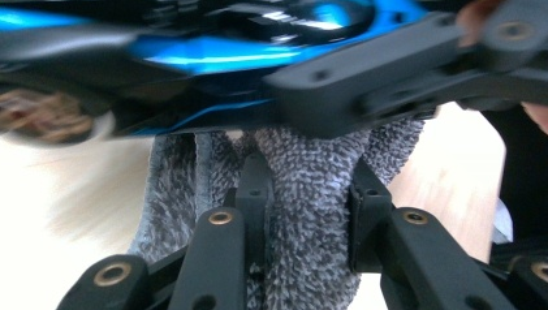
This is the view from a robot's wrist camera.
Q: Would you say the grey cloth at (305, 194) sits under 36 millimetres away from the camera?
A: no
Q: What is the true 3D distance from pixel (100, 150) to the grey cloth at (305, 194)? Roughly is fine.
A: 109 millimetres
Q: In this picture, how far from the camera is pixel (171, 218)? Roughly is fine.
A: 101 millimetres
Q: Of pixel (289, 151) and pixel (60, 240), which is a longer way from the camera?
A: pixel (60, 240)
Q: In this picture, how far from the camera is pixel (147, 95)? Roughly is fine.
A: 73 millimetres
